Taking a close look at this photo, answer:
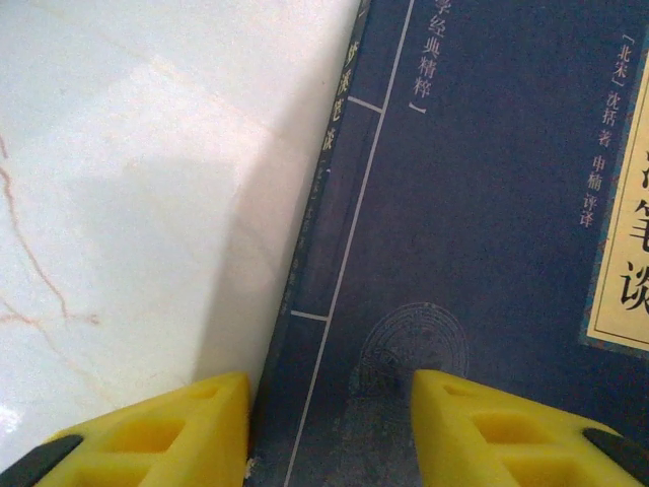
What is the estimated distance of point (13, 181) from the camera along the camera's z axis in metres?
0.075

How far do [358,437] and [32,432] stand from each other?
6.9 centimetres

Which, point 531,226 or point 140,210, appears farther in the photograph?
point 531,226

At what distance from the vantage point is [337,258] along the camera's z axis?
91 mm

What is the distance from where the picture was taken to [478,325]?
0.104m

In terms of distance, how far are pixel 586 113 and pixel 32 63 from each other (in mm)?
134

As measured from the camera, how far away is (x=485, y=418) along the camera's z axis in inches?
2.77

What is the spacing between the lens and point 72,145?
77mm

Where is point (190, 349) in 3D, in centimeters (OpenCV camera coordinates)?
(-3.0, 2.4, 8.9)

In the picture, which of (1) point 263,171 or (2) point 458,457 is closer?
(2) point 458,457

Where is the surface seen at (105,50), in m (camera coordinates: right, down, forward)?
(-0.043, -0.038, 0.078)

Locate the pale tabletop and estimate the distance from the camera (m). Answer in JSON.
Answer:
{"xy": [122, 202], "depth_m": 0.081}

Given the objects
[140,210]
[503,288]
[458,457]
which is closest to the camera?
[458,457]

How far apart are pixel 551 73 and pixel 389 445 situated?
106 millimetres

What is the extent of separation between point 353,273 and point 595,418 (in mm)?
91

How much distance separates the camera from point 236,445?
81 mm

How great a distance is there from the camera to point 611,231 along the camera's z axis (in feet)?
0.379

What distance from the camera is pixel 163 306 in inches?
3.39
